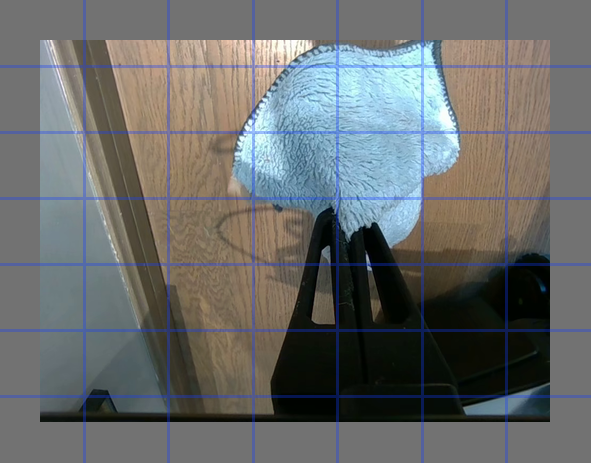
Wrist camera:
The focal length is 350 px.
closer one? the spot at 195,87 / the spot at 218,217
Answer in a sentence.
The spot at 195,87 is closer.

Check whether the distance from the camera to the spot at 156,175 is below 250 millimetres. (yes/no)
no

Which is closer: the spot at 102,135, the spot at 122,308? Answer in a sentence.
The spot at 102,135 sits closer.

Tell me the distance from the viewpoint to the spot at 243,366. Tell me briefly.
Roughly 703 millimetres.

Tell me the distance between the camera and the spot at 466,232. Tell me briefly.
Estimated at 510 millimetres.

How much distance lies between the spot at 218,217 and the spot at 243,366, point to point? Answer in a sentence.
I get 347 millimetres.

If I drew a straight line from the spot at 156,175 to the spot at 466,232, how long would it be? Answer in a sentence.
My estimate is 462 millimetres.

